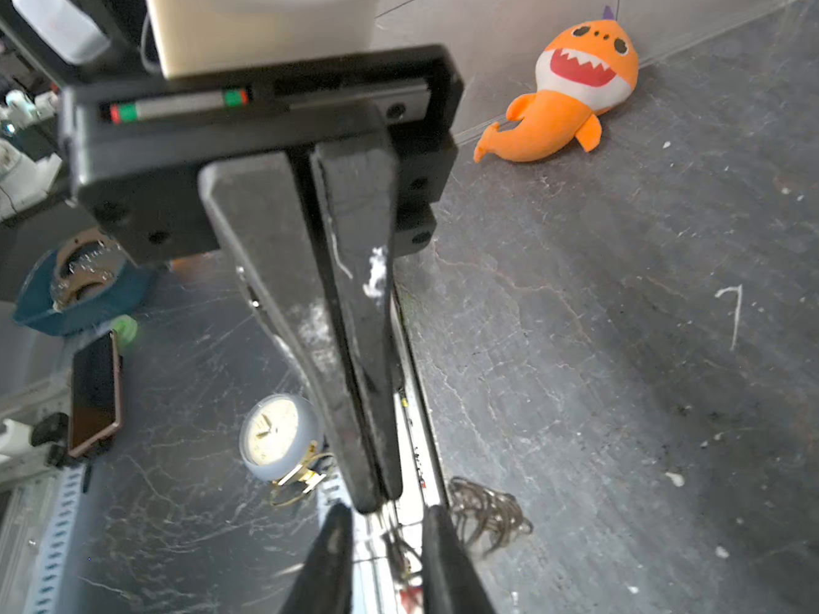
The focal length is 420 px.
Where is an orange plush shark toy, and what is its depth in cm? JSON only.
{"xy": [588, 66], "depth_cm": 52.4}
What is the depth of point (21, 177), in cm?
100.8
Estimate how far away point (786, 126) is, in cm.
48.5
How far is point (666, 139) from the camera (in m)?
0.528
